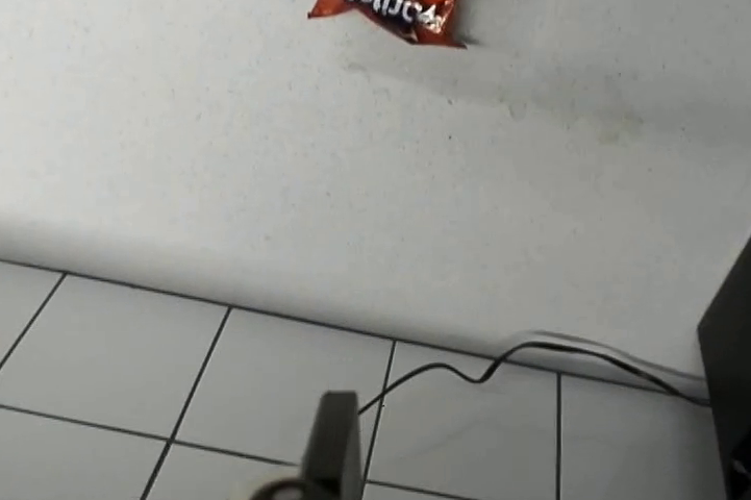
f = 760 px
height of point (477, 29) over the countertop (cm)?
0.0 cm.

